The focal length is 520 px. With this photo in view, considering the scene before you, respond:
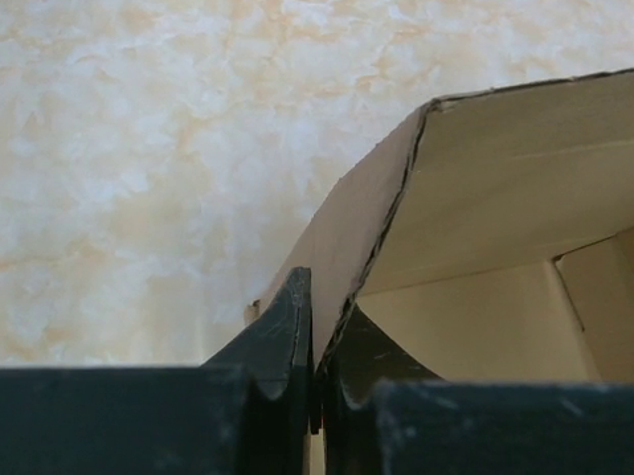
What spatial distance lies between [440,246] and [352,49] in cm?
23.8

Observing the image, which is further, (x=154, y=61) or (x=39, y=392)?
(x=154, y=61)

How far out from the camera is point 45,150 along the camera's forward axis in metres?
0.360

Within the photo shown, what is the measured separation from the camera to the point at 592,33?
0.485 m

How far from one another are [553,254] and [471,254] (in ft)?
0.389

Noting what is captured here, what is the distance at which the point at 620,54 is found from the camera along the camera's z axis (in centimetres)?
48.5

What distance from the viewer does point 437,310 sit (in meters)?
0.383

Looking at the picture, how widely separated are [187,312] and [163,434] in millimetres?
330

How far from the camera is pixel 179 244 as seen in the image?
14.22 inches

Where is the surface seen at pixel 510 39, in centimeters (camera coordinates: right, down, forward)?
(17.7, -18.2, 46.5)

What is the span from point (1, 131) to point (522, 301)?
0.401 metres

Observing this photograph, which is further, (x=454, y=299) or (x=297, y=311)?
(x=454, y=299)

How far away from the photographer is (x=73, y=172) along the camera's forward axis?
0.360m

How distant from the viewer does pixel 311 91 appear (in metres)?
0.412

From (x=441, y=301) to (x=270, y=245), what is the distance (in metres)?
0.132

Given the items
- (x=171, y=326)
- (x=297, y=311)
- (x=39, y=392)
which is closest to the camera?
(x=39, y=392)

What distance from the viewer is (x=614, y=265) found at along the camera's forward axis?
14.03 inches

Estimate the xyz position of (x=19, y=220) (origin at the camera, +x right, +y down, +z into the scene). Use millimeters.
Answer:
(-201, -12, 345)

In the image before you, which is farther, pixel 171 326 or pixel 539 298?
pixel 539 298

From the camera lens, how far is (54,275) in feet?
1.116

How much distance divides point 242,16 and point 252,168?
0.136 m

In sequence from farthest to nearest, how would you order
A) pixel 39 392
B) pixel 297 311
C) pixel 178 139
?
pixel 178 139 → pixel 297 311 → pixel 39 392

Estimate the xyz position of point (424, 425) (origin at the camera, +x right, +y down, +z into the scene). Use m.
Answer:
(0.007, 0.012, 0.033)
